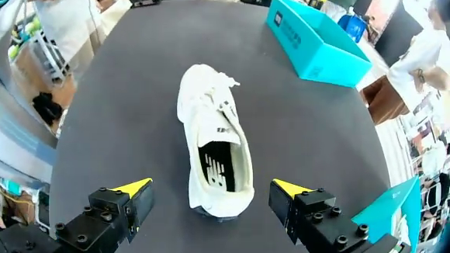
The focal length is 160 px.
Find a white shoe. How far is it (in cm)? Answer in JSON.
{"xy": [221, 174], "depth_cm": 23.6}
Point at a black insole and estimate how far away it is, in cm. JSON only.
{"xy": [216, 152], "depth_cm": 24.8}
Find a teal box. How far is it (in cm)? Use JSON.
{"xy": [323, 53], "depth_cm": 32.9}
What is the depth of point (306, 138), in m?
0.326
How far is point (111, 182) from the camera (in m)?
0.241
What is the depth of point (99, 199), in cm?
6.4
